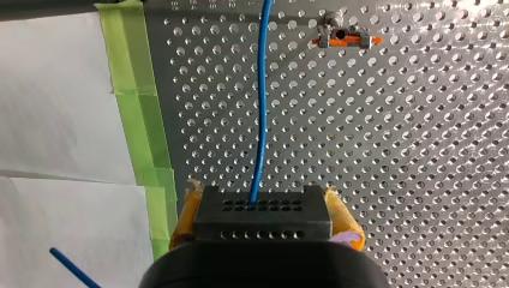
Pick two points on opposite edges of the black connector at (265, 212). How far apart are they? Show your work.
Real size ≈ 4.3 cm
Edge pixels: (197, 212), (328, 212)
Apparent size = 328 - 197 = 131 px
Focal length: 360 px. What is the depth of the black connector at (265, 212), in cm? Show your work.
Distance from the camera = focal length * real size / apparent size = 360 * 4.3 / 131 = 11.8 cm
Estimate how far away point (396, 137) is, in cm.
39.5
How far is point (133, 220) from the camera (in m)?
0.49
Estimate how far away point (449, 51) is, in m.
0.35
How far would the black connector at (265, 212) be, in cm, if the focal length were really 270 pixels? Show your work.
Distance from the camera = focal length * real size / apparent size = 270 * 4.3 / 131 = 8.9 cm
